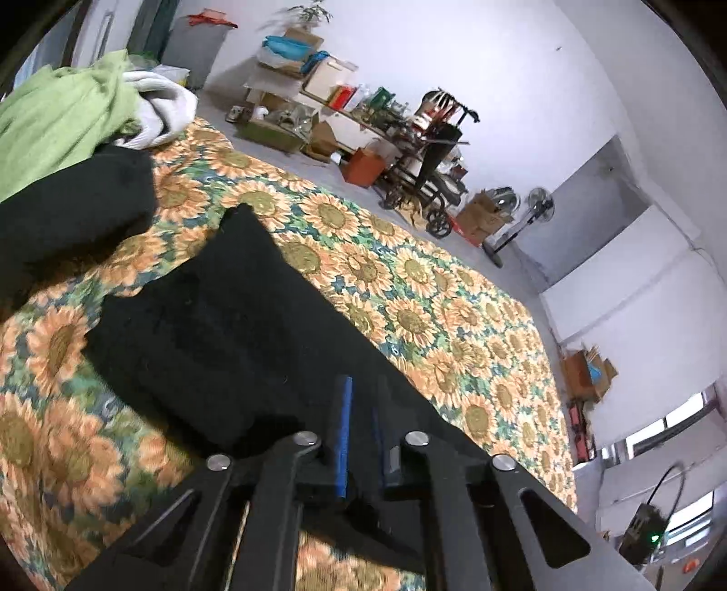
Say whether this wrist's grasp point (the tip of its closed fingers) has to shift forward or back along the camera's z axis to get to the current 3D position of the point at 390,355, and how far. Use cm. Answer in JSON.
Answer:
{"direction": "forward", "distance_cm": 12.4}

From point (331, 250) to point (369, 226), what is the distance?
0.09m

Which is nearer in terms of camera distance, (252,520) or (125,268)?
(252,520)

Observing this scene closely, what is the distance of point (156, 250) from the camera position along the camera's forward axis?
171mm

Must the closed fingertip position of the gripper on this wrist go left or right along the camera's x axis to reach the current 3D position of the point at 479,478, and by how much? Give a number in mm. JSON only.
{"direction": "right", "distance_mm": 31}

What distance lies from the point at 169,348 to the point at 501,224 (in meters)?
2.78

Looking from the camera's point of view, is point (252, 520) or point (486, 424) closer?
point (252, 520)

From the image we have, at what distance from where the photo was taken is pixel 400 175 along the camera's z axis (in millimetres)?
1794

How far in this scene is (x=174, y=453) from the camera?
12.0 centimetres

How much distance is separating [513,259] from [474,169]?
1472 millimetres

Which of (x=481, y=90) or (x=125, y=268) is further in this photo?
(x=481, y=90)

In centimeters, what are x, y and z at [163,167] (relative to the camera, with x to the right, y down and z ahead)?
(-21.6, -15.9, 22.2)

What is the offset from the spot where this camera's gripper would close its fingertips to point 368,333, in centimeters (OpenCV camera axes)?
(0.8, -1.5, 12.3)

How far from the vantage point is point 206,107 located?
1.38 metres

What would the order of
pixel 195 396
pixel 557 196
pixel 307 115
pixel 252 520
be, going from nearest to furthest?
pixel 252 520 < pixel 195 396 < pixel 307 115 < pixel 557 196

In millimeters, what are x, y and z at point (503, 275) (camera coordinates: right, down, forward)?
(1492, -376, 2616)

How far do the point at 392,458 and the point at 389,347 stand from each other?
0.20 meters

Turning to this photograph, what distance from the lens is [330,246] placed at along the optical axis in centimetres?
28.5

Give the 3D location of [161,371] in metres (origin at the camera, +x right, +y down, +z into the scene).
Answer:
(-0.108, 0.033, 0.122)

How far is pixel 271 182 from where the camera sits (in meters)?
0.28

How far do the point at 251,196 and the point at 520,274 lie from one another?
3515 millimetres

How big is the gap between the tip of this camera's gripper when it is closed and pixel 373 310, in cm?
14.7

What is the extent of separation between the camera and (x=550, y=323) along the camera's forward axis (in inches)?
113.07

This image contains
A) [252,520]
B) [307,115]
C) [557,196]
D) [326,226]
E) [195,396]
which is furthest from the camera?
[557,196]

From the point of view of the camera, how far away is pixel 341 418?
0.268ft

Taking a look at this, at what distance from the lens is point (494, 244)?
2.77m

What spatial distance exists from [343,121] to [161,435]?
204.0cm
